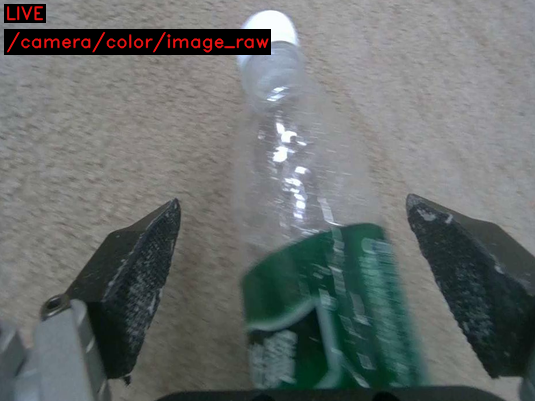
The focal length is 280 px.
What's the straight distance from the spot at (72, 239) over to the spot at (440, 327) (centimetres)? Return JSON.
{"answer_cm": 18.1}
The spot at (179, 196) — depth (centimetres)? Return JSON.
{"answer_cm": 13.5}
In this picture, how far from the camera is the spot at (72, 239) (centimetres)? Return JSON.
{"answer_cm": 11.7}
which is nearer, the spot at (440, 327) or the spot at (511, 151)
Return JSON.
{"answer": "spot at (440, 327)"}
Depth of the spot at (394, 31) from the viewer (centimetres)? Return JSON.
{"answer_cm": 21.5}
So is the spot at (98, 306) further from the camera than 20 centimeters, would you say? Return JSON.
{"answer": false}
